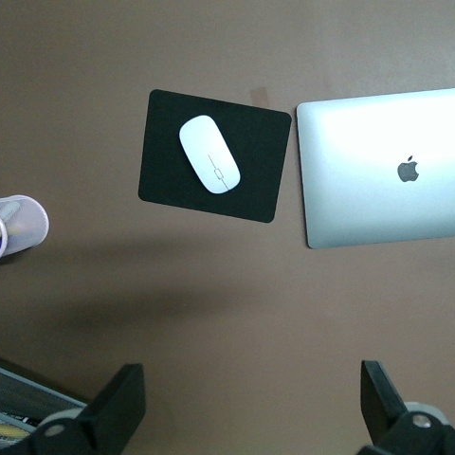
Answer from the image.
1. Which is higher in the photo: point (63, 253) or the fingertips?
Point (63, 253)
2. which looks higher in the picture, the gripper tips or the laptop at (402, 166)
The laptop at (402, 166)
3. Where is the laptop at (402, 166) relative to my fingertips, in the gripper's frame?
Right: 7.5 inches, up: 4.9 inches, forward: 14.9 inches
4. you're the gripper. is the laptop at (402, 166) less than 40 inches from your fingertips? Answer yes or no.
Yes
